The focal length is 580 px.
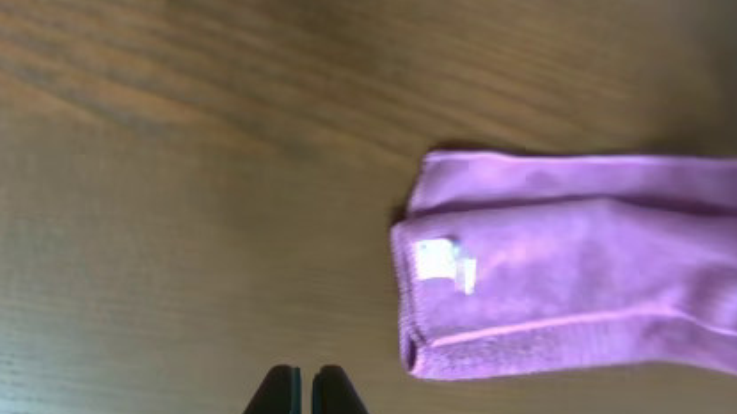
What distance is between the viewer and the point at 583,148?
0.378 m

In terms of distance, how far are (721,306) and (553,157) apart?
12.4cm

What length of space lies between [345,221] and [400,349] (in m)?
0.076

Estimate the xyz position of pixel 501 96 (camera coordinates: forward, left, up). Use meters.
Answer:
(0.354, -0.078, 0.066)

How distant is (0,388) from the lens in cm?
23.7

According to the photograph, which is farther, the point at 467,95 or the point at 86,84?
the point at 467,95

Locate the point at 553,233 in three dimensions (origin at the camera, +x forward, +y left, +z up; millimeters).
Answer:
(356, -108, -16)

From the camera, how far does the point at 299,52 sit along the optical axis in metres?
0.302

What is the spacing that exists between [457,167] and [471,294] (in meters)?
0.072

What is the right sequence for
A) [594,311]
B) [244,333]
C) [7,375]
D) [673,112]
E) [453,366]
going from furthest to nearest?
[673,112], [594,311], [453,366], [244,333], [7,375]

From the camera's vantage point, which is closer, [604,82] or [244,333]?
[244,333]

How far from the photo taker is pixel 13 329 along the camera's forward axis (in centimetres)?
24.0

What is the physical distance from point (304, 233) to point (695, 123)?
11.50 inches

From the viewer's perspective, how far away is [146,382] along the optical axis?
26.3 centimetres

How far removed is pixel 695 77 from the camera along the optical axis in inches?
16.64

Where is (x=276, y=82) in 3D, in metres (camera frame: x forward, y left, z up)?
(0.296, 0.049, 0.065)

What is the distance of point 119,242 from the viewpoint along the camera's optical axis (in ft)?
0.855

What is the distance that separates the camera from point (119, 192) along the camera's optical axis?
261mm

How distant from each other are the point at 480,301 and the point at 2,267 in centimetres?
24.6

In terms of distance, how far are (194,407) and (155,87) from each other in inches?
6.14

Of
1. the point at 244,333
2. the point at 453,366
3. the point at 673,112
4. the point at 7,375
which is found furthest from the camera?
the point at 673,112

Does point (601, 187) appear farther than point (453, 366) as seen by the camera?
Yes

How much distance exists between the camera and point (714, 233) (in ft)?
1.184
